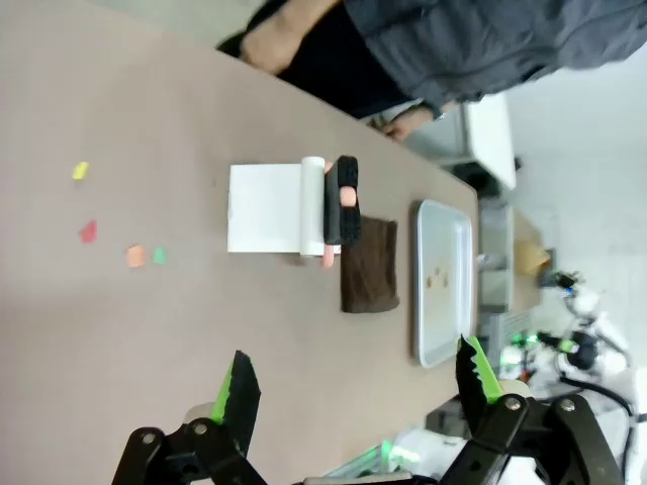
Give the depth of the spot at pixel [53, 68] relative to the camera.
23.9 cm

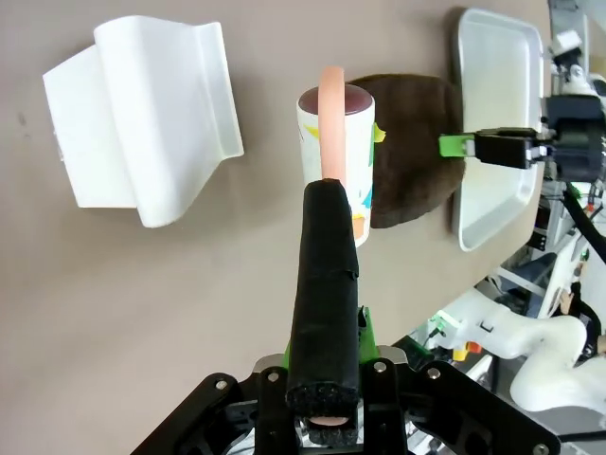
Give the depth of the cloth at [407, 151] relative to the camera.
35.8 cm

